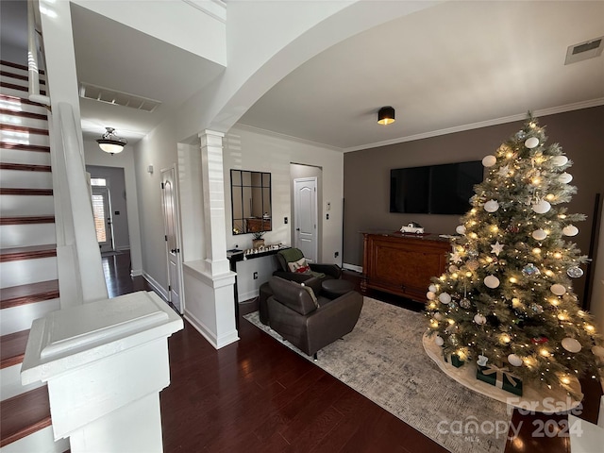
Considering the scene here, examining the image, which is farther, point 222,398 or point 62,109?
point 222,398

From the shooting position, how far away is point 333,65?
2.07 metres

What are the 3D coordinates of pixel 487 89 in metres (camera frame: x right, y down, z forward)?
(1.90, -1.40, 2.54)

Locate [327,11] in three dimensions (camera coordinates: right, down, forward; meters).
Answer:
(0.12, -1.07, 1.24)

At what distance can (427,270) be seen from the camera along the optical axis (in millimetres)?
3520

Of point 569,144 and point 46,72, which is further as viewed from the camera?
point 569,144

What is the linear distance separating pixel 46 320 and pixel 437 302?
267 centimetres

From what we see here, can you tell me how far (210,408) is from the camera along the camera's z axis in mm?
1914

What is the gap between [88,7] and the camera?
4.79ft

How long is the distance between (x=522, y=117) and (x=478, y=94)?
1.18 metres

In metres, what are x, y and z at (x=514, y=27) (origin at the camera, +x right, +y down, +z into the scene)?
(1.43, -1.33, 1.67)

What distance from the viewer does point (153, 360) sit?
0.56 metres

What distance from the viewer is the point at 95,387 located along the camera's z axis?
19.4 inches

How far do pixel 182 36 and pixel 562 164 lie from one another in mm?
2977

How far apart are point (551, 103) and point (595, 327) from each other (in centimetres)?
257

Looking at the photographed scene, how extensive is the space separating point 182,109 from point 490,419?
4042 mm

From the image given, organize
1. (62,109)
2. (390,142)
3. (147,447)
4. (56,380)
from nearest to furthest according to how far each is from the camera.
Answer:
(56,380) < (147,447) < (62,109) < (390,142)

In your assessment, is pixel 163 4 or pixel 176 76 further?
pixel 176 76

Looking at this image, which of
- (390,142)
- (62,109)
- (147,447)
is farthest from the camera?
(390,142)

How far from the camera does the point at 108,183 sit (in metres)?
7.41

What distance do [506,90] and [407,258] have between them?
227 centimetres

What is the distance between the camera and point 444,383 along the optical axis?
2.14 m

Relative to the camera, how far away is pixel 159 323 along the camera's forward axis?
0.58 meters
